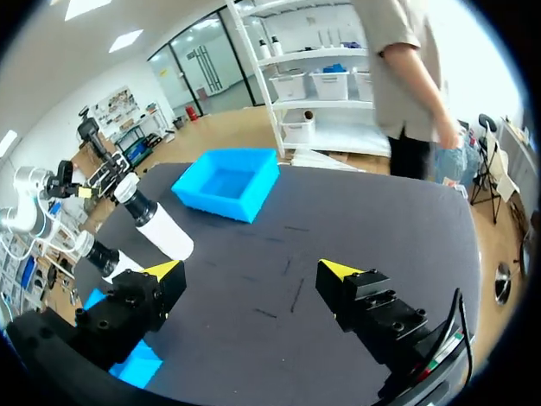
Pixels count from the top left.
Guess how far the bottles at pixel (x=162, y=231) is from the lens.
0.278 m

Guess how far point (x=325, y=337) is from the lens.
0.196 m

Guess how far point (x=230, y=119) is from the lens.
3.188 m

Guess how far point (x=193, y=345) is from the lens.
0.212 m

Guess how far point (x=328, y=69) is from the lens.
1.108 m

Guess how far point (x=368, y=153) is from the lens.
1.373 m

